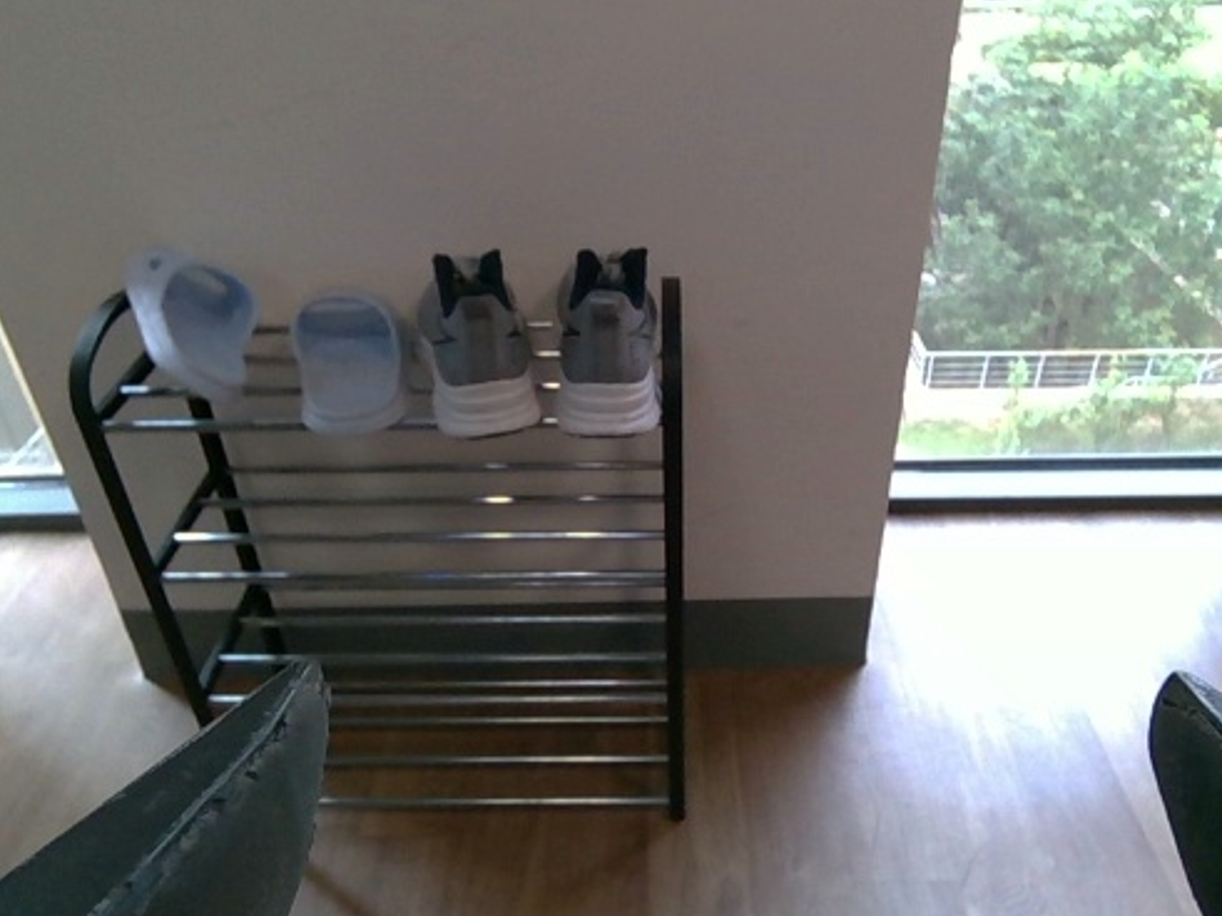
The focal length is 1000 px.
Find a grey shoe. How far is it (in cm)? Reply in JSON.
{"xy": [469, 319], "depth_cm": 82.4}
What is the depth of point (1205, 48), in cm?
118.4
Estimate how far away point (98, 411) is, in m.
0.87
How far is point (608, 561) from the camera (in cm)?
113.7
